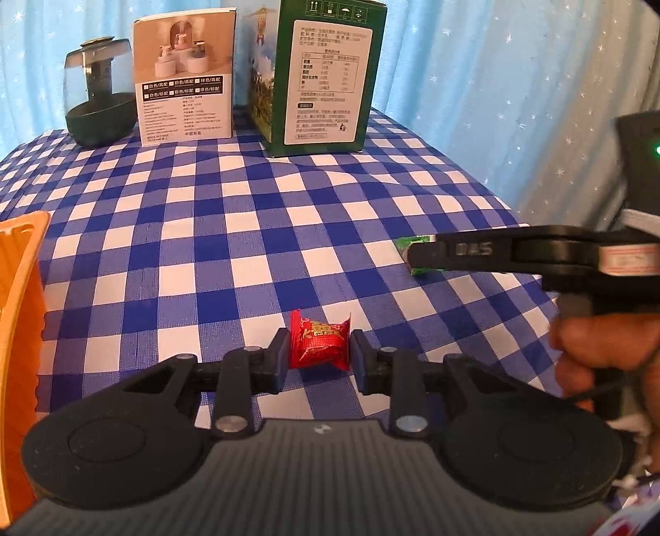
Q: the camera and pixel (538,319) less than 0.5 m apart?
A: yes
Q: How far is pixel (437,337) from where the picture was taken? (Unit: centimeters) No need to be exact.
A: In this image, the depth of pixel (437,337) is roughly 20 cm.
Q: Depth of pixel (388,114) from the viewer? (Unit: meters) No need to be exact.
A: Pixel (388,114) lies at roughly 0.69 m from the camera.
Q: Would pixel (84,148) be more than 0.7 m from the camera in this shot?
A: no
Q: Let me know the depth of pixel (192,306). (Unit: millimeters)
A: In this image, the depth of pixel (192,306) is roughly 195 mm.
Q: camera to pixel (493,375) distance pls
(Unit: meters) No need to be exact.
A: Looking through the camera, pixel (493,375) is about 0.08 m away.
